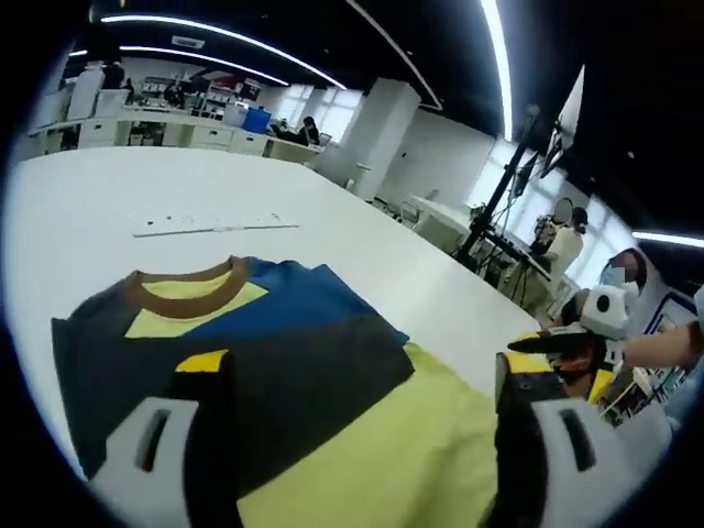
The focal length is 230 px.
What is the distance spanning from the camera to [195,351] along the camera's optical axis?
12.6 cm

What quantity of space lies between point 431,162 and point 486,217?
4066 mm

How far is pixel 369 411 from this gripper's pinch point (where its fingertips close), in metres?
0.074

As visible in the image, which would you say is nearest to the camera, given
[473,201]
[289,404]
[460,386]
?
[289,404]

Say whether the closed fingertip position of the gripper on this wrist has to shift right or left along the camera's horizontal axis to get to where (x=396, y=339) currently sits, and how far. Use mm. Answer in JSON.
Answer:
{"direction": "right", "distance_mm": 39}

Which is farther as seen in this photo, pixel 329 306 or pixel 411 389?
pixel 329 306

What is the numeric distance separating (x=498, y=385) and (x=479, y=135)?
16.653ft

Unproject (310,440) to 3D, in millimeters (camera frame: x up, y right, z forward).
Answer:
(-120, -34, 116)

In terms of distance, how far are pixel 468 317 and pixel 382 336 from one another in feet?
0.723

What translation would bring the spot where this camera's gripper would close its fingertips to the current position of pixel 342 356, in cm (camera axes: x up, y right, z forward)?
(-3.5, -1.5, 6.7)

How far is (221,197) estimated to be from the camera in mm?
364

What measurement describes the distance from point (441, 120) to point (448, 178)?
53.49 inches

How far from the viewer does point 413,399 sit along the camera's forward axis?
17.8 centimetres

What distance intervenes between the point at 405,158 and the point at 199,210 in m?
4.897

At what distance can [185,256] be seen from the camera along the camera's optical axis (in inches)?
8.14

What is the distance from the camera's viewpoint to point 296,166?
34.82 inches

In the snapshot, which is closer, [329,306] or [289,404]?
[289,404]

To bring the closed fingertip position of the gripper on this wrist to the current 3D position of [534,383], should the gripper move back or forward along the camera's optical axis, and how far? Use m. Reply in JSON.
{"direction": "back", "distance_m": 0.056}

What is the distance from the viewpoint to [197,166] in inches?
17.62

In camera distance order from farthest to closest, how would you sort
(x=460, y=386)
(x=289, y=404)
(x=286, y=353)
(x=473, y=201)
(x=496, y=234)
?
1. (x=473, y=201)
2. (x=496, y=234)
3. (x=460, y=386)
4. (x=286, y=353)
5. (x=289, y=404)

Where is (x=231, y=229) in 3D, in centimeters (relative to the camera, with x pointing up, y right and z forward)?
(4.4, -18.9, 29.6)

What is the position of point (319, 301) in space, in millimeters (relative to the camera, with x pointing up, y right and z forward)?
(-45, -45, 240)

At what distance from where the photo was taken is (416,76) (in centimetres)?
297.6

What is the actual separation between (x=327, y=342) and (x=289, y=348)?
3.7 centimetres

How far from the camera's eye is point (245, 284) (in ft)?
0.697

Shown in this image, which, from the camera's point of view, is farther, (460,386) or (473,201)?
(473,201)

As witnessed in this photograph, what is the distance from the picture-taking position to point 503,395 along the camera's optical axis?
7.7 centimetres
